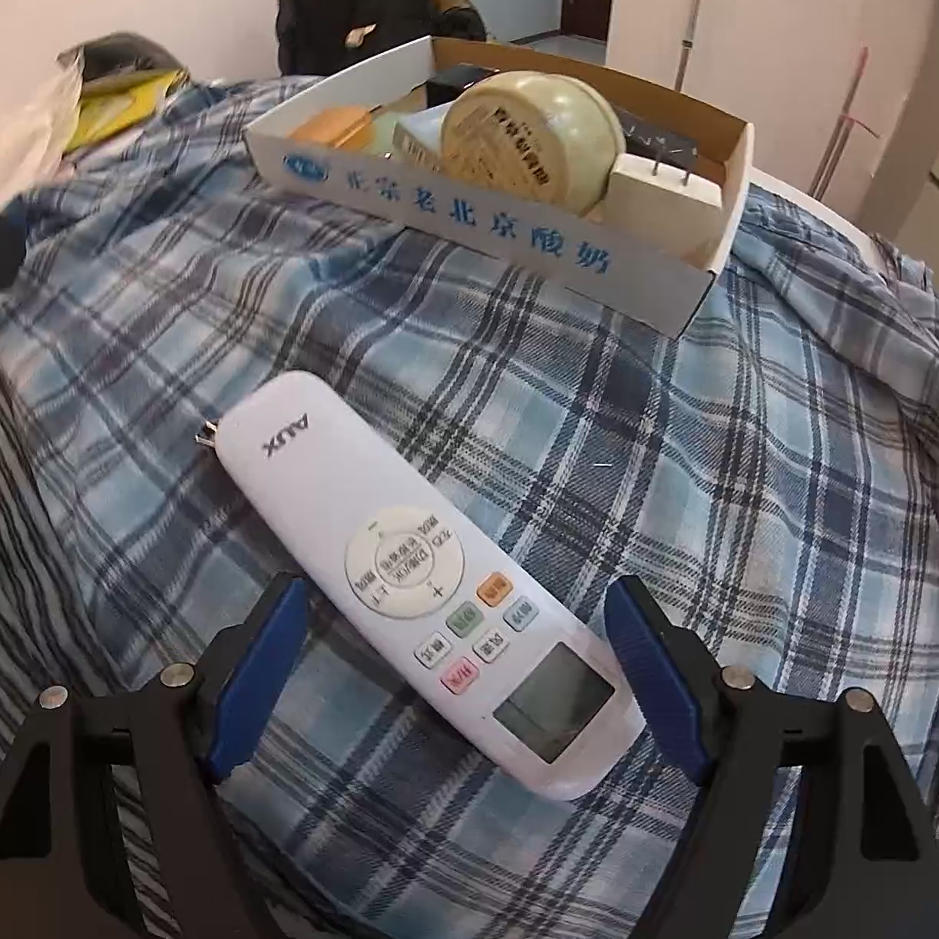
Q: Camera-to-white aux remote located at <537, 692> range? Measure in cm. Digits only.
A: 9.8
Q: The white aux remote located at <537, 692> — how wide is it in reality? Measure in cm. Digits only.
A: 3.8
